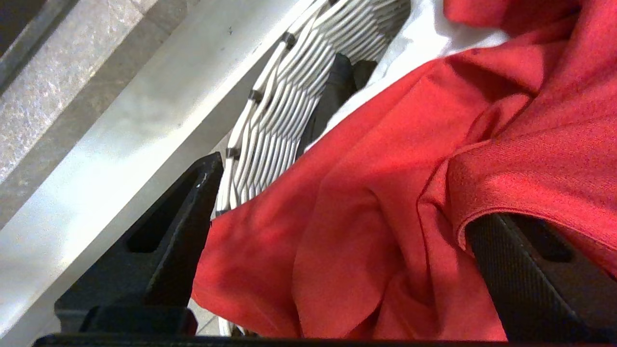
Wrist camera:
Input: I want to know how far the spot at column 245, row 32 is from the camera. Answer in meters.
Output: 0.433
Input: What's the distance to the spot at column 92, row 166 from the camera position in meters?
Output: 0.414
Input: Taking 0.6 m as the threshold, is the spot at column 149, row 22 beyond it from the camera? Yes or no?
Output: no
Input: Compute the norm of the vector from the spot at column 29, row 33 to the spot at column 92, row 166. Answer in meters.
Output: 0.158
Input: Depth to the spot at column 29, row 33, please. Answer in meters.
Output: 0.346
Input: From the viewpoint of this shot, is the spot at column 16, row 254 under 0.67 m away? Yes or no?
Output: yes
Input: Can you estimate how far the spot at column 486, row 124 is from the spot at column 245, row 32 in meters?
Output: 0.379
